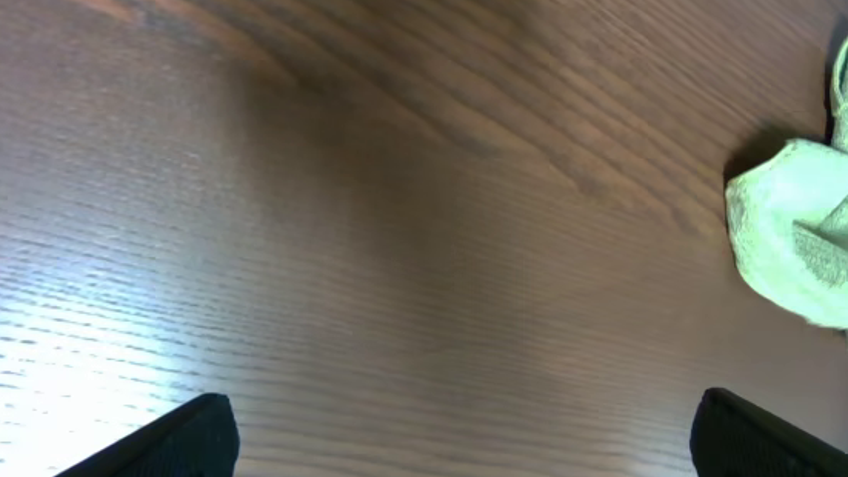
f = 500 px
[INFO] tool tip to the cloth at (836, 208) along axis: 11 inches
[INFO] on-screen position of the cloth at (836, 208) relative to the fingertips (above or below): above
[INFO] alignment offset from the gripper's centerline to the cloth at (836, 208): 11 inches to the right, 3 inches down
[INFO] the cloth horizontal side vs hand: right
